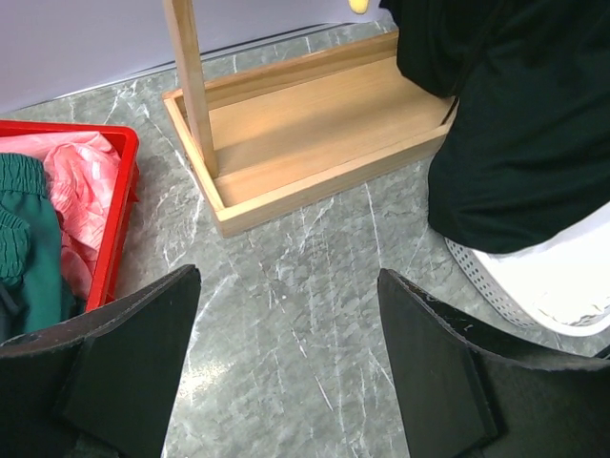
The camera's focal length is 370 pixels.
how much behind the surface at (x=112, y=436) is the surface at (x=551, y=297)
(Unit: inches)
14.9 inches

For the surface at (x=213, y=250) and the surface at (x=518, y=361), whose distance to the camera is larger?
The surface at (x=213, y=250)

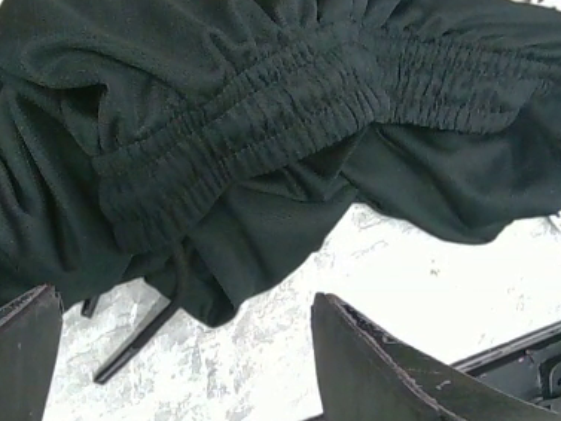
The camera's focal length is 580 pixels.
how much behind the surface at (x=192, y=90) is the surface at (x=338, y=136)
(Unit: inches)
1.5 inches

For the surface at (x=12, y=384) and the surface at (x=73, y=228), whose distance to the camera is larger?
The surface at (x=73, y=228)

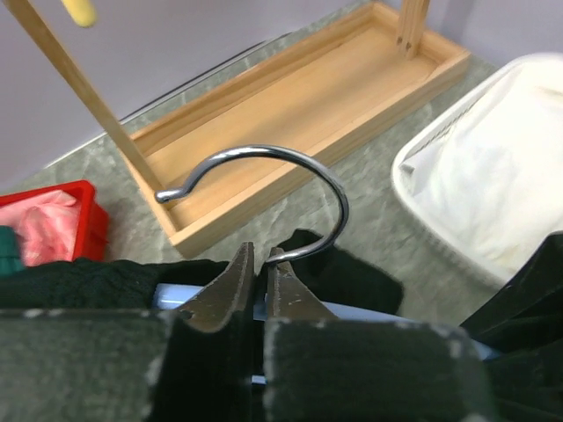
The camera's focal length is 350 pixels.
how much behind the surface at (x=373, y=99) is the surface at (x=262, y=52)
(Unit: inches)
4.8 inches

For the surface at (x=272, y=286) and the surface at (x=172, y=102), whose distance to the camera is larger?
The surface at (x=172, y=102)

